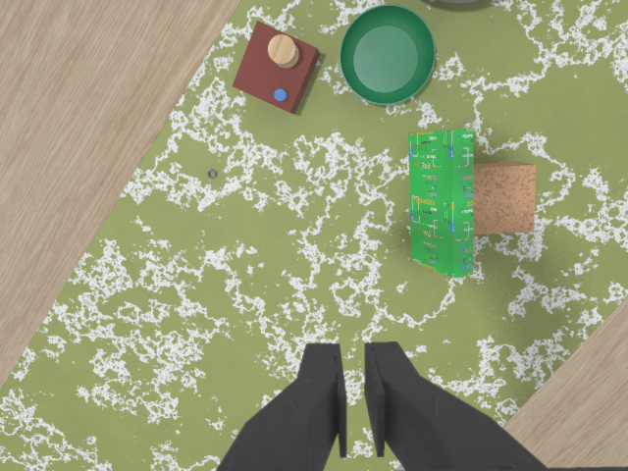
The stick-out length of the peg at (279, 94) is 0.01 meters.
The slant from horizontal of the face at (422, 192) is 64 deg.
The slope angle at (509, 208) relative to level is 0 deg.
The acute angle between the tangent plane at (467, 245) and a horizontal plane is 26 deg.
